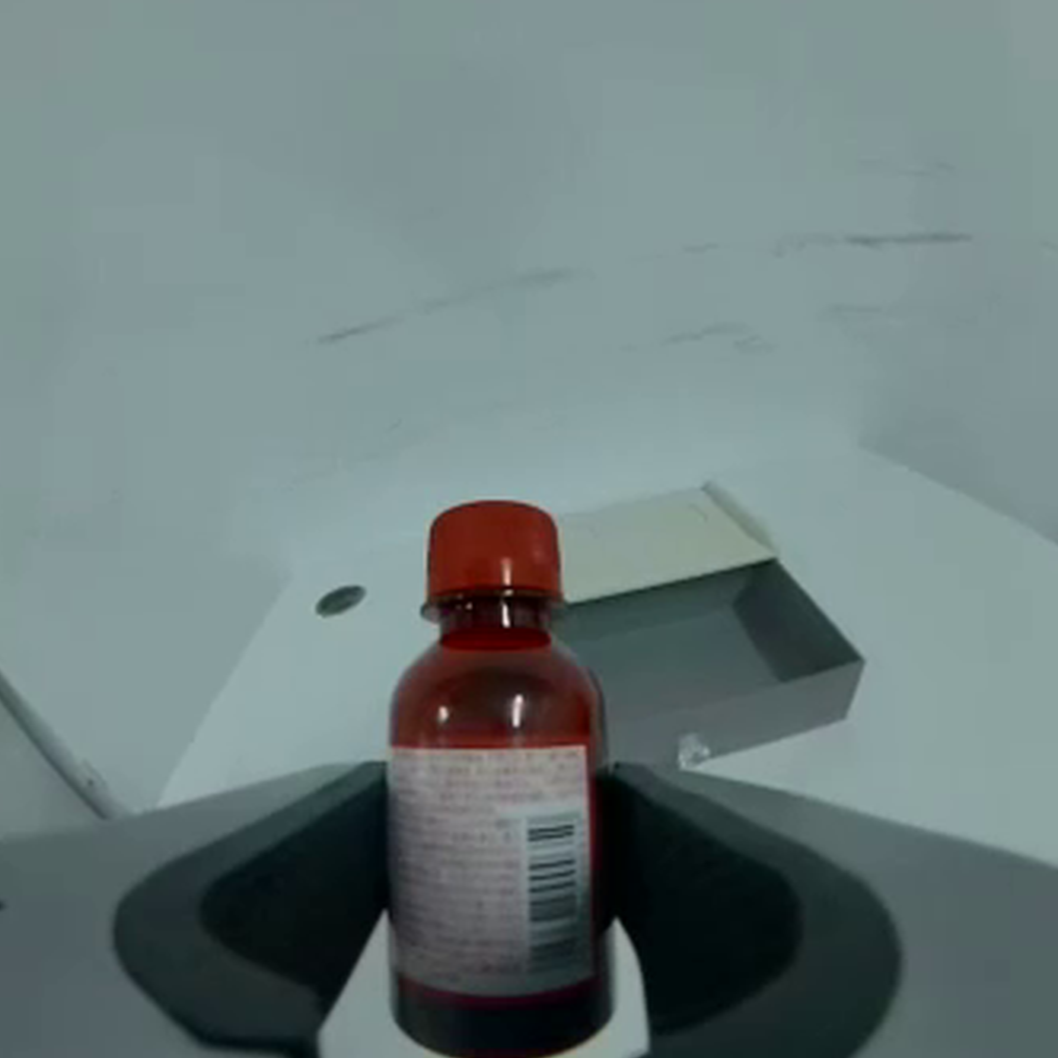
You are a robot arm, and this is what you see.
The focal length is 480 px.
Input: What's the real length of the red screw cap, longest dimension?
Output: Roughly 2.6 centimeters at its longest.
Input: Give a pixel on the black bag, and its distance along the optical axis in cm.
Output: I don't see a black bag.
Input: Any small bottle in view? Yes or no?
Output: Yes
